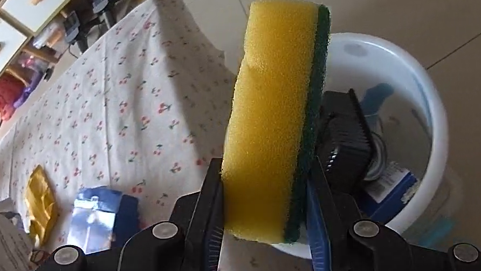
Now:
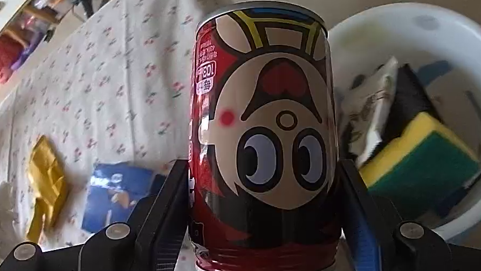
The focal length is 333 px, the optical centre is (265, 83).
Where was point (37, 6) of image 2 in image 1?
[36, 45]
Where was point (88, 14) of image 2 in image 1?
[84, 53]
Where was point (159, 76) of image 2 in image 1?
[130, 112]
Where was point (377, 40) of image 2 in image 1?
hidden
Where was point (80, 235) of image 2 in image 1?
hidden
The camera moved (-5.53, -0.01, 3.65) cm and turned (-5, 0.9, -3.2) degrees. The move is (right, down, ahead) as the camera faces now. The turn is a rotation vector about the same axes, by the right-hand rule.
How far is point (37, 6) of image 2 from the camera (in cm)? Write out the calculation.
Same point in image 1: (36, 45)
Lens distortion: too large to triangulate
Depth by eye ≈ 113.2 cm
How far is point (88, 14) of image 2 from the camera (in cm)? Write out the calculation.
Same point in image 1: (84, 53)
Lens distortion: too large to triangulate
Depth by eye ≈ 108.0 cm
